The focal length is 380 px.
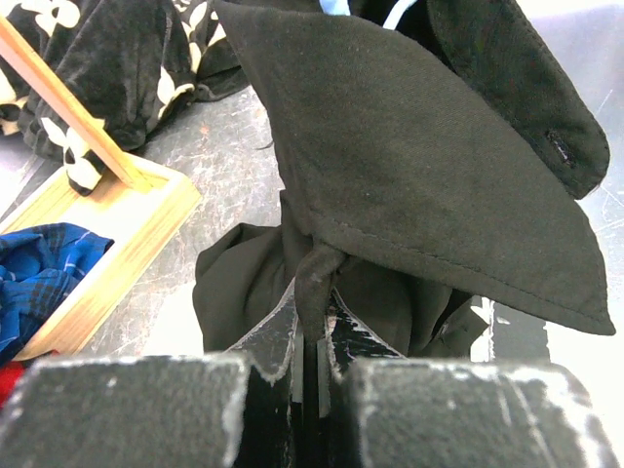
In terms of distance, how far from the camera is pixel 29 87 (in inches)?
24.25

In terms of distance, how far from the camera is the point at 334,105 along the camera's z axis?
0.088m

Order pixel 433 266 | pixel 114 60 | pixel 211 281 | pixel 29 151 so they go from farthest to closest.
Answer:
pixel 29 151 > pixel 114 60 > pixel 211 281 > pixel 433 266

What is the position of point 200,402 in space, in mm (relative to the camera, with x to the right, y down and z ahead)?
(-10, 14, 31)

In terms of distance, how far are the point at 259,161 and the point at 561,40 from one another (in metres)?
0.473

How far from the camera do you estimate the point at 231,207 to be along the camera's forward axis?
52.5 cm

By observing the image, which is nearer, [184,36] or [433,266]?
[433,266]

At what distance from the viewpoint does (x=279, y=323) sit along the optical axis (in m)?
0.096

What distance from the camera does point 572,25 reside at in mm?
558

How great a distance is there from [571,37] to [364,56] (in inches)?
24.76

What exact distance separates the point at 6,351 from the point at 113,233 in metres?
0.211

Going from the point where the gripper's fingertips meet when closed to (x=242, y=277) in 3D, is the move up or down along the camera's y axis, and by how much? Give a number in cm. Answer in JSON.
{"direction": "down", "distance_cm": 2.6}

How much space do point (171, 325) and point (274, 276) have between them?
0.133 meters

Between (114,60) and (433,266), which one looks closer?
(433,266)

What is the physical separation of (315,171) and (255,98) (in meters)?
0.611

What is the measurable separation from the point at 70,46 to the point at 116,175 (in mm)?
205

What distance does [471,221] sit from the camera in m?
0.093

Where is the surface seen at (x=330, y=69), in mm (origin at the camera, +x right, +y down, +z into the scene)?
(3, -38, 87)

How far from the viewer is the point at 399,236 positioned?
0.285 feet

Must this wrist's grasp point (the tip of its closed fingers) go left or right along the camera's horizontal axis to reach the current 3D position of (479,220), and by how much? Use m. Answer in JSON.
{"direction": "right", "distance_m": 0.042}

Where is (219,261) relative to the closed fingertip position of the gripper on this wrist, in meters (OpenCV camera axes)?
(-0.102, 0.011, 0.255)

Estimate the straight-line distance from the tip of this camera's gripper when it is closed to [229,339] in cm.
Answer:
24.0

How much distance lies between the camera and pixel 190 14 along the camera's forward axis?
2.235 feet

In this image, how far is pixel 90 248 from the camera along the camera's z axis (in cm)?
50.2

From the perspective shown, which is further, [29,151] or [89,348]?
[29,151]

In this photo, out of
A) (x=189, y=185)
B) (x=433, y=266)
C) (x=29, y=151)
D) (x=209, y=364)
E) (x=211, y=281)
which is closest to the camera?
(x=209, y=364)

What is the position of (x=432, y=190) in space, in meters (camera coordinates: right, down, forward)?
(0.027, -0.010, 0.089)
